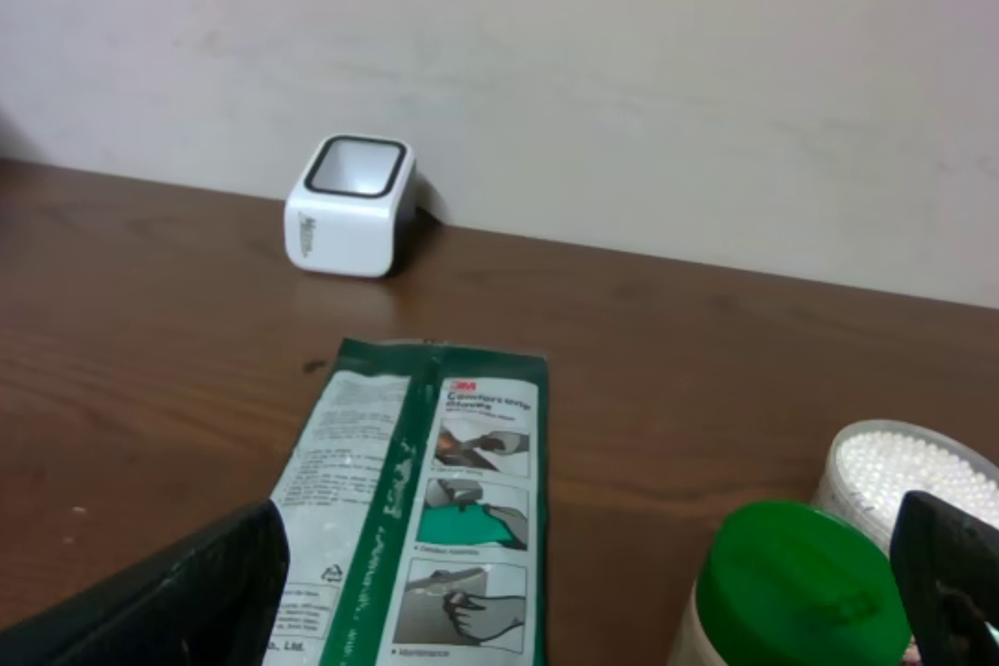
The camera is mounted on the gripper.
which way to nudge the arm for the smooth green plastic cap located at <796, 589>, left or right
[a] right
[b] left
a
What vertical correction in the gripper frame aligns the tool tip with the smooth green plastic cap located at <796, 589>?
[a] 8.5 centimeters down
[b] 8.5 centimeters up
a
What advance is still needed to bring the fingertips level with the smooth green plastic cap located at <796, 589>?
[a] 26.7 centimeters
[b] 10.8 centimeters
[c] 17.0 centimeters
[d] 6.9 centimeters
d
